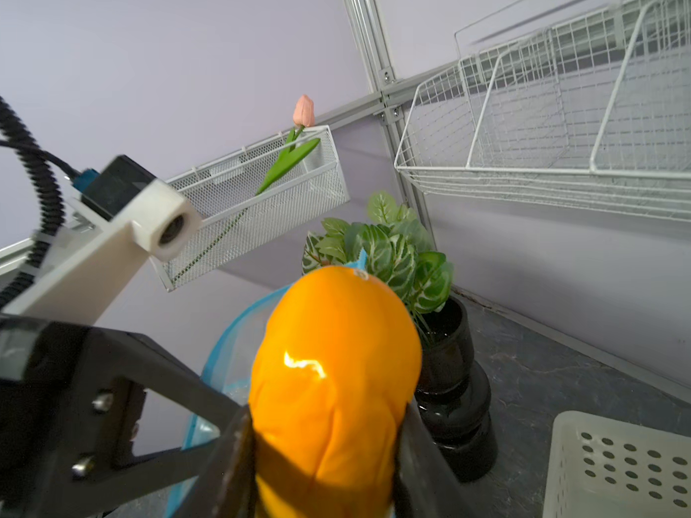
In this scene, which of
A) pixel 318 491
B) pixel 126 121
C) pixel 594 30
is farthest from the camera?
pixel 126 121

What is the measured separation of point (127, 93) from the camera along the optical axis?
1.504ft

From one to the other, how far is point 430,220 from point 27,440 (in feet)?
2.221

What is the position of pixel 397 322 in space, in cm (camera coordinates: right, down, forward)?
(1.3, 1.5, 8.9)

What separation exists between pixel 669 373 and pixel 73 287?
59.0cm

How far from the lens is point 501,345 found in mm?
540

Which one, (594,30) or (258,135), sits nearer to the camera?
(594,30)

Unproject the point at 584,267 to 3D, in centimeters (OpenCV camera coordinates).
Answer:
(31.7, 0.9, 47.5)

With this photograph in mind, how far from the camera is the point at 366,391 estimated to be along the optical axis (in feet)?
0.256

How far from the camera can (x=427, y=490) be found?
0.070 metres

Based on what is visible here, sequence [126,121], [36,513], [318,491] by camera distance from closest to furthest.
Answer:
[318,491] < [36,513] < [126,121]

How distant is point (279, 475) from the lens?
0.079 m

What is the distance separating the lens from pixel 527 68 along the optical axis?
400 millimetres

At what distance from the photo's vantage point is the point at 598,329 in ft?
1.637

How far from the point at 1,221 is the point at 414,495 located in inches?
23.87

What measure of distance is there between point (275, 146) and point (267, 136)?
0.098ft

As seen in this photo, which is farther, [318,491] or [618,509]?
[618,509]

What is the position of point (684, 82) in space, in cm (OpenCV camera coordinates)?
(29.8, -14.6, 31.0)

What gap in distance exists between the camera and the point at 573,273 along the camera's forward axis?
49.1cm

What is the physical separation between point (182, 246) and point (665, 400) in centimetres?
51.4

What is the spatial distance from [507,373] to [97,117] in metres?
0.679

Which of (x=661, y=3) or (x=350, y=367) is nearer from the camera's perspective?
(x=350, y=367)

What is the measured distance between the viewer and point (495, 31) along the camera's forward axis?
41.8 cm
